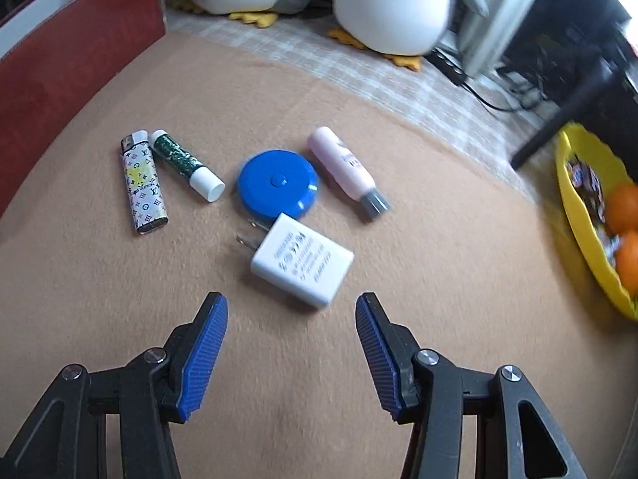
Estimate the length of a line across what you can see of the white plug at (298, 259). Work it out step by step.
Actual size ≈ 4.8 cm
Endpoints: (263, 240), (341, 284)
Apparent size = √((341 - 263)² + (284 - 240)²) = 90 px
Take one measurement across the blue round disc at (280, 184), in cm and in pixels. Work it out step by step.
Actual size ≈ 5.1 cm
Endpoints: (238, 190), (317, 180)
Apparent size = √((317 - 238)² + (190 - 180)²) = 80 px
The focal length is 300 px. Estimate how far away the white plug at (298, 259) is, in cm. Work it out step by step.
Depth = focal length × actual size / apparent size = 300 × 4.8 / 90 = 16.0 cm
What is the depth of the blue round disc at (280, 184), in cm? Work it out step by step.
Depth = focal length × actual size / apparent size = 300 × 5.1 / 80 = 19.1 cm
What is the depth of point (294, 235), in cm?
16.3
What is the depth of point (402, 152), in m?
0.221
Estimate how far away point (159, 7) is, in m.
0.235
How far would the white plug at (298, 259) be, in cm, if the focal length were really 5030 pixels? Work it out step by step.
Depth = focal length × actual size / apparent size = 5030 × 4.8 / 90 = 268.3 cm
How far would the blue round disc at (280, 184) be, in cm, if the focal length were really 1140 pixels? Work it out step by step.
Depth = focal length × actual size / apparent size = 1140 × 5.1 / 80 = 72.7 cm
